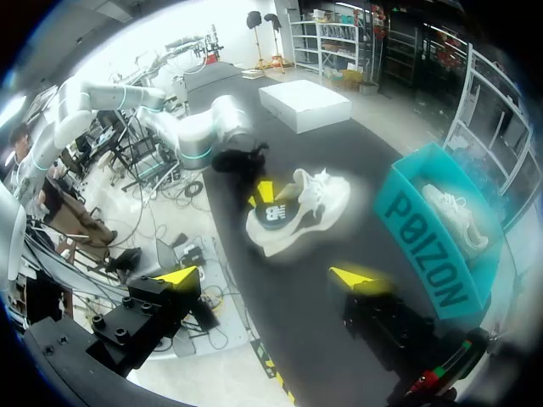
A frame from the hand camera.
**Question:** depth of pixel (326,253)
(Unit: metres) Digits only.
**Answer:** 0.388

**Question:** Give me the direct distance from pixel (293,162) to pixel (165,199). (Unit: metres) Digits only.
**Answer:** 1.555

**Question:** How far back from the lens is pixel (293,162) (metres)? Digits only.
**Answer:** 0.570

